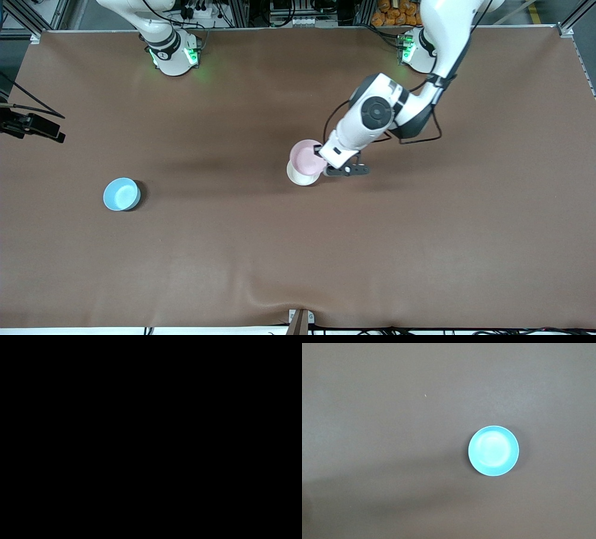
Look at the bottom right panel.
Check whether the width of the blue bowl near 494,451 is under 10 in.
yes
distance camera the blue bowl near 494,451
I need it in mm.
From the viewpoint of this photo, the blue bowl near 494,451 is 574 mm away.
